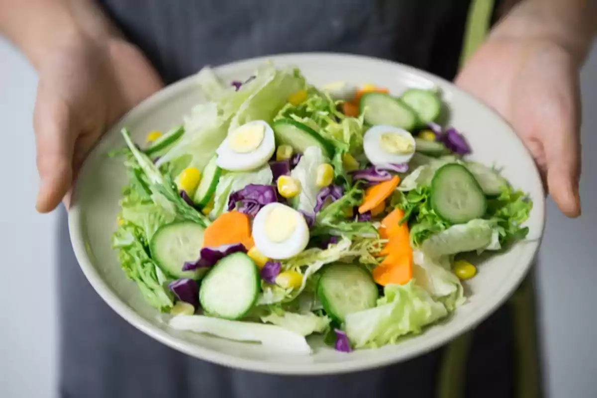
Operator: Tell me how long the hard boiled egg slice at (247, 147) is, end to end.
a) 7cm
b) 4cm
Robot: b
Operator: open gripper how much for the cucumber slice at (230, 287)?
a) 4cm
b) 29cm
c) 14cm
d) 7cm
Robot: a
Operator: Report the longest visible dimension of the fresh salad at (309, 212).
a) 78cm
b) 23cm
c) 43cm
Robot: b
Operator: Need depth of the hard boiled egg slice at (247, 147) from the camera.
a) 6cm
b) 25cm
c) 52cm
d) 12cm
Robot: c
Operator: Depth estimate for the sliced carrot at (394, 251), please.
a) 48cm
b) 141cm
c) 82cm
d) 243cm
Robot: a
